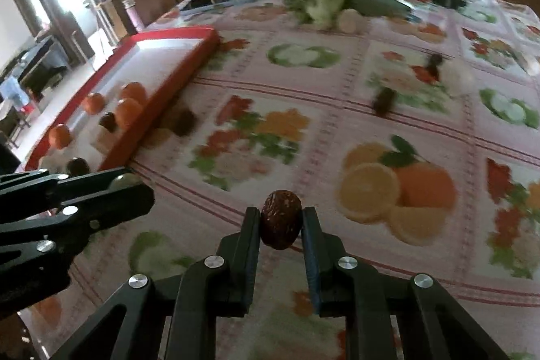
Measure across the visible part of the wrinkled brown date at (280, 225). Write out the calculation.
True size ~ 3.0 cm
Edge pixels: (279, 250), (283, 190)
Size in the image = sqrt((283 - 279)**2 + (250 - 190)**2) = 60 px
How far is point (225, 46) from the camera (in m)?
0.31
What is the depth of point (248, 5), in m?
0.39
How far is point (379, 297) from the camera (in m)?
0.06
